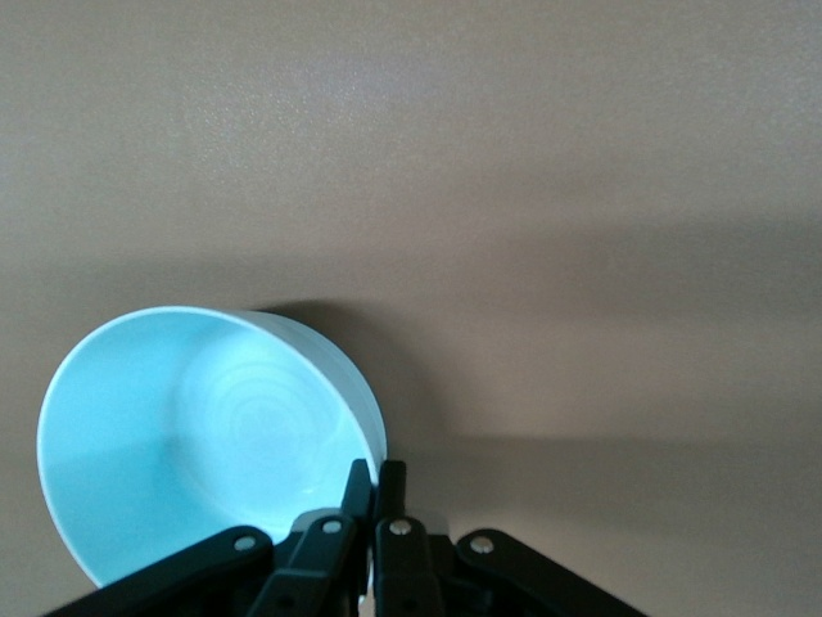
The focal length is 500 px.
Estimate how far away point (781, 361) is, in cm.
15.3
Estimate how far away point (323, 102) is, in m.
0.163
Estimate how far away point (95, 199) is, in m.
0.189
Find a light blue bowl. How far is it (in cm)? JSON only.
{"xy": [193, 423], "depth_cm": 19.3}
